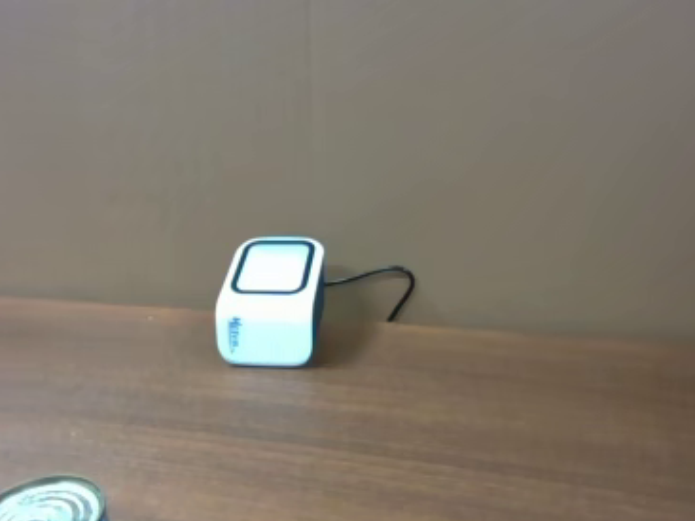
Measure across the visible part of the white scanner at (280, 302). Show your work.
True size ≈ 9.4 cm
Endpoints: (218, 302), (322, 302)
Size in the image = 322 − 218 = 104 px
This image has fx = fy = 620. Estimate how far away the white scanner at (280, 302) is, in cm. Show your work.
Depth = focal length × true size ÷ size in the image = 620 × 9.4 ÷ 104 = 56.0 cm
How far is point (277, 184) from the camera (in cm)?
63.0
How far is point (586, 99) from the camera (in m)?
0.53
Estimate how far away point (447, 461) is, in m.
0.42
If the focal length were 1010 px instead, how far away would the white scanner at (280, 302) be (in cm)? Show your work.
Depth = focal length × true size ÷ size in the image = 1010 × 9.4 ÷ 104 = 91.3 cm
